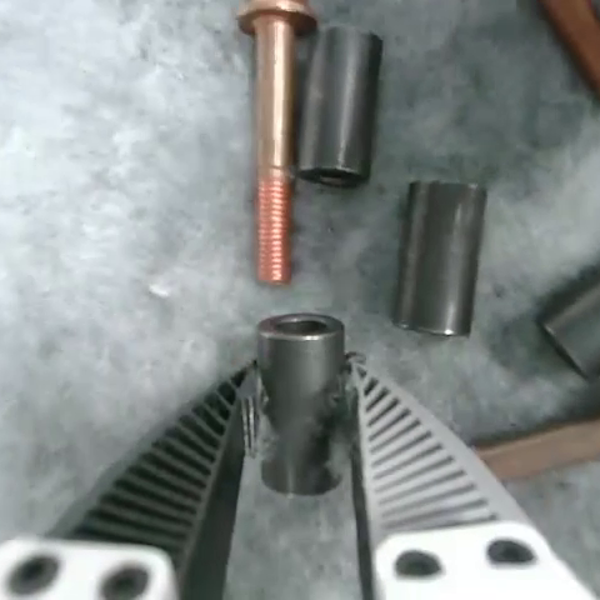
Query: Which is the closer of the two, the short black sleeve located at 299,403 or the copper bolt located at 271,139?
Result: the short black sleeve
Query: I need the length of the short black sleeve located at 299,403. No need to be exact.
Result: 0.04 m
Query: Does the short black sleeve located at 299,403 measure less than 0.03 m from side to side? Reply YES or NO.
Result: YES
